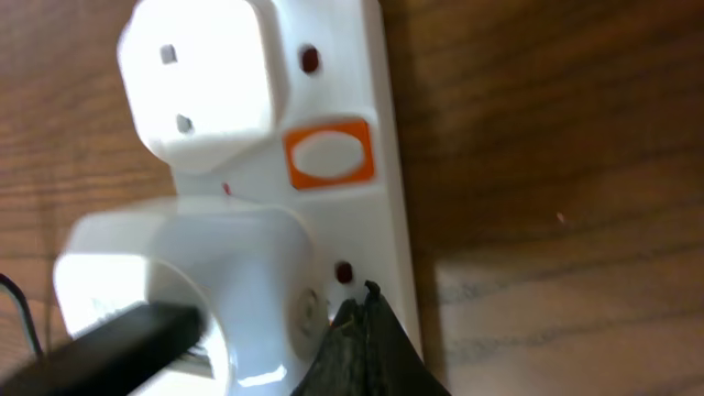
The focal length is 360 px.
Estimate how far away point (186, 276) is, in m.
0.069
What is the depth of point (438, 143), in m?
0.102
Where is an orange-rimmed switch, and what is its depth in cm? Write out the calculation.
Pixel: (328, 149)
Edges: (287, 162), (371, 148)
Size in pixels = √((371 − 287)² + (162 − 148)²) = 85 px
Real size ≈ 2.2 cm
Depth = focal length × real size ÷ size in pixels = 360 × 2.2 ÷ 85 = 9.3 cm
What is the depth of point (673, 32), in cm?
7.8
